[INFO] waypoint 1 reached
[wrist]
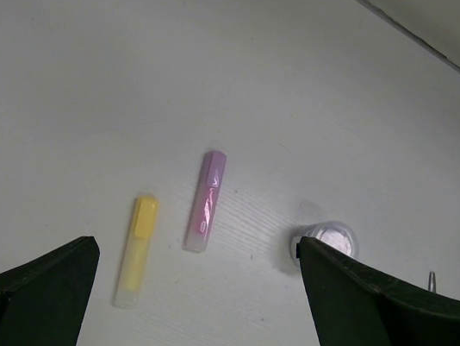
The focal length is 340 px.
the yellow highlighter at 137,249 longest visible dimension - 118 mm
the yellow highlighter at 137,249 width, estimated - 23 mm
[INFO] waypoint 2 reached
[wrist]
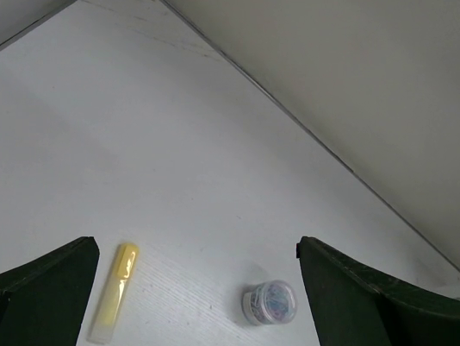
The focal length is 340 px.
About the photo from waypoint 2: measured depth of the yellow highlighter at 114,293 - 394 mm
